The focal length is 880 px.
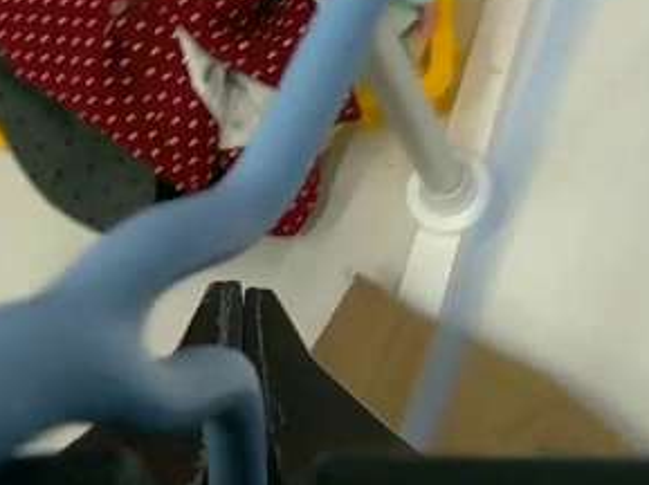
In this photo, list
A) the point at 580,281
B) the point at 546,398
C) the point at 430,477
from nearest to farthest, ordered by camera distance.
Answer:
the point at 430,477, the point at 546,398, the point at 580,281

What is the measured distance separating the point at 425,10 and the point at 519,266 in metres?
0.168

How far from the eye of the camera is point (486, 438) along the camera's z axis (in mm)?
478

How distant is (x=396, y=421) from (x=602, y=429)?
112mm

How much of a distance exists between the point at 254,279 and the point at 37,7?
9.19 inches

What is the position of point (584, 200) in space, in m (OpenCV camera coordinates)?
(0.157, -0.026, 0.546)

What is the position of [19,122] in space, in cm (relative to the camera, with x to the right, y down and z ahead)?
(-21.1, -8.3, 58.9)

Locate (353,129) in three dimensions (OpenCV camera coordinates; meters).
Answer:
(0.019, -0.077, 0.595)

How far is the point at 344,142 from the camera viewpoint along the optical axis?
62.4 cm

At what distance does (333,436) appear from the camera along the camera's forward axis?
8.5 cm

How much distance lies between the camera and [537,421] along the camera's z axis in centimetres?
47.3

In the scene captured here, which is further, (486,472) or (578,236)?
(578,236)

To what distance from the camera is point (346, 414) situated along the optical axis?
0.303 feet

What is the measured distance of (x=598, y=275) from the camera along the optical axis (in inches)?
20.81

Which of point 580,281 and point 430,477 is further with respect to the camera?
point 580,281

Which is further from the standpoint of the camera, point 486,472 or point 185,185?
point 185,185

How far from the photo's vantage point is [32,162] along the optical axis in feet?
1.950

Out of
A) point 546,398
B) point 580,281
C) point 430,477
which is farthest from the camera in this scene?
point 580,281

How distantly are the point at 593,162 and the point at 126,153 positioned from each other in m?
0.298

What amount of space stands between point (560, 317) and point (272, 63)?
0.732 feet

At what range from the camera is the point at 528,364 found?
525 mm

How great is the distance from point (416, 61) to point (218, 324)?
463 mm

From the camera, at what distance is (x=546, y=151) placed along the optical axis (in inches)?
22.30
